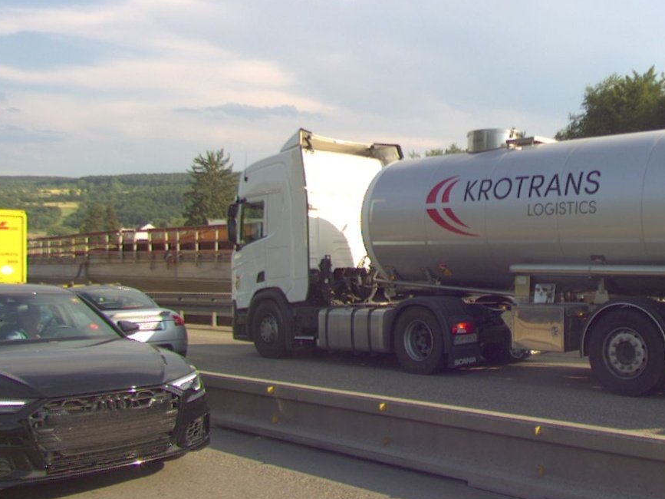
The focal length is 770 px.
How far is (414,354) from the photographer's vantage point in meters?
11.3

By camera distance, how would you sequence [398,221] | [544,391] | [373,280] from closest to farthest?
[544,391] → [398,221] → [373,280]

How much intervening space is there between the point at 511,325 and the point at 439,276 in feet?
6.17

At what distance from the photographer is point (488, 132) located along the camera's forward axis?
36.5 ft

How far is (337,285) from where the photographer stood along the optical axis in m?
14.2

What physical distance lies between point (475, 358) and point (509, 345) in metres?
1.08

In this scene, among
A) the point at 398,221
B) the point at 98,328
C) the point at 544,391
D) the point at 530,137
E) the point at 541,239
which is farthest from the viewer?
the point at 398,221

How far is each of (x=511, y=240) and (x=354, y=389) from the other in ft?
9.27

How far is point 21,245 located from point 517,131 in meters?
24.5

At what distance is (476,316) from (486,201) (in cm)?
175

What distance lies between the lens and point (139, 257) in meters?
40.3

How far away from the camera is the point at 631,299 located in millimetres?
10264

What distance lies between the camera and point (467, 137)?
11248 millimetres

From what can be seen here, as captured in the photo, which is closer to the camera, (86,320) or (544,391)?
(86,320)

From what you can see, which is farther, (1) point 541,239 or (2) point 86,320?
(1) point 541,239

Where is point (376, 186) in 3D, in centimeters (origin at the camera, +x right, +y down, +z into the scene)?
(86, -118, 1485)

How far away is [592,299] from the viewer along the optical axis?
1089 cm

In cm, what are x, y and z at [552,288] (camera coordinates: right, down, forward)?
(291, 50, 985)

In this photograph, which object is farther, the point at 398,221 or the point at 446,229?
the point at 398,221

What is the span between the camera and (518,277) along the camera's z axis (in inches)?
404

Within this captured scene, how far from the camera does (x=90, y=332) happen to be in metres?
7.39

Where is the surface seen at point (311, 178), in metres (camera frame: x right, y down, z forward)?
(-0.34, -1.22, 13.86)

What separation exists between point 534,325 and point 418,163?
11.6ft
